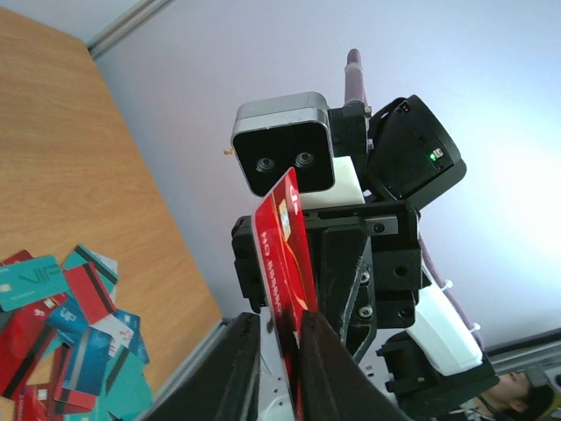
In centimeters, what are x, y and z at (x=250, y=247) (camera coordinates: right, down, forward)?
(-1.5, 2.2, 18.7)

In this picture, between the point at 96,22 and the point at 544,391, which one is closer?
the point at 544,391

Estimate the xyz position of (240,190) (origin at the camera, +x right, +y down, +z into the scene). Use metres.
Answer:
(-0.084, -0.039, 0.780)

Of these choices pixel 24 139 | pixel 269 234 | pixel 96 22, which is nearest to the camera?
pixel 269 234

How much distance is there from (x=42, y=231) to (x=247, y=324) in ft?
1.686

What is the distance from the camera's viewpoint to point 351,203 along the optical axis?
0.189 meters

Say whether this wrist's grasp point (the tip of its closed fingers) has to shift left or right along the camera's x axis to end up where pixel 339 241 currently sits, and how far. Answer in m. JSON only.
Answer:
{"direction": "right", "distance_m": 0.028}

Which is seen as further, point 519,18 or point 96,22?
point 96,22

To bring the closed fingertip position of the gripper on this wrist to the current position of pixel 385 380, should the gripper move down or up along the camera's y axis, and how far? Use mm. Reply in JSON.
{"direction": "down", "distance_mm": 187}

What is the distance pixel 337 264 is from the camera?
0.151m

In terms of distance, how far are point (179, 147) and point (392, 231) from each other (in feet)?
2.272

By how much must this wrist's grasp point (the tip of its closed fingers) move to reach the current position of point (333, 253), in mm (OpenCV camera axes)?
(25, -13, 61)

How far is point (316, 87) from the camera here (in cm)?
70.6

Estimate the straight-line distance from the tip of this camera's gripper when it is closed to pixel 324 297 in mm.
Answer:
49

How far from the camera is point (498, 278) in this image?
688 millimetres

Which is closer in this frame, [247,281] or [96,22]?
[247,281]

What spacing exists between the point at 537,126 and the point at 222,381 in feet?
2.529

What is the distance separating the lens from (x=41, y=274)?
448mm

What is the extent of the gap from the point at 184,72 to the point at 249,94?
6.31 inches

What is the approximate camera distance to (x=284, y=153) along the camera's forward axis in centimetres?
15.2

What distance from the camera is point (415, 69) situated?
0.658 meters

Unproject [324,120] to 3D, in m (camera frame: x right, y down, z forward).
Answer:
(0.019, -0.036, 0.142)

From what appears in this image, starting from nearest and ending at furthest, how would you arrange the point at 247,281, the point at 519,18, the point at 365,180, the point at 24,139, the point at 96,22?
the point at 247,281, the point at 365,180, the point at 24,139, the point at 519,18, the point at 96,22

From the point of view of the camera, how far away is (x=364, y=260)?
156 mm

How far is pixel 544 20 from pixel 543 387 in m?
0.683

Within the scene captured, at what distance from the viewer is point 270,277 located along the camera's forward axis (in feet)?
0.274

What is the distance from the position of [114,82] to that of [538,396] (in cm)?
111.6
